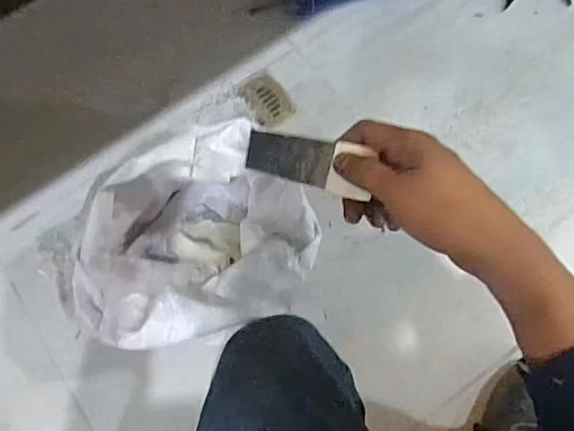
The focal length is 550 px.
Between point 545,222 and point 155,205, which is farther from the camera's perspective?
point 545,222

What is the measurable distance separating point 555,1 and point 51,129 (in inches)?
34.45

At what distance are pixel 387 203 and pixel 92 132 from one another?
2.390ft

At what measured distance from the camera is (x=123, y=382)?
0.80 m

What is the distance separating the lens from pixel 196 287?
0.71 metres

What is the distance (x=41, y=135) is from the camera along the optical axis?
2.978 feet

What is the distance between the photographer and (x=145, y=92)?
38.26 inches

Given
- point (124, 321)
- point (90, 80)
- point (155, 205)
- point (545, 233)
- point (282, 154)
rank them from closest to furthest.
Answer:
point (282, 154) → point (124, 321) → point (155, 205) → point (545, 233) → point (90, 80)

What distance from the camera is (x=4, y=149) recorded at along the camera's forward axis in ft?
2.87

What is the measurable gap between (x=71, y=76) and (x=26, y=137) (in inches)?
4.92

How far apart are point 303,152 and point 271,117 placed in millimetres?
524

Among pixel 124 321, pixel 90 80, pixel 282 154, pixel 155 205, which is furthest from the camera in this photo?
pixel 90 80

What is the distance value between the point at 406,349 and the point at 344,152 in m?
0.49

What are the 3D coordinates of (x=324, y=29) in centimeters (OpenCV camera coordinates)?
(6.5, -32.1, 95.1)

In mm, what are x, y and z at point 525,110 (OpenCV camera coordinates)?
(386, -171, 890)

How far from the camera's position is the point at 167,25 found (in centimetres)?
95.2

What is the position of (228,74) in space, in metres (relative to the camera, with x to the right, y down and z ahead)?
(-0.103, -0.248, 0.968)

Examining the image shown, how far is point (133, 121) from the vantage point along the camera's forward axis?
3.185 feet

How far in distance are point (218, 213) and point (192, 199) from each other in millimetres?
43

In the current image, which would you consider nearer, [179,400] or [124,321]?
[124,321]

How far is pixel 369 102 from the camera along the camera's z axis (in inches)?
36.46

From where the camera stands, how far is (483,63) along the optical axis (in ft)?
2.96
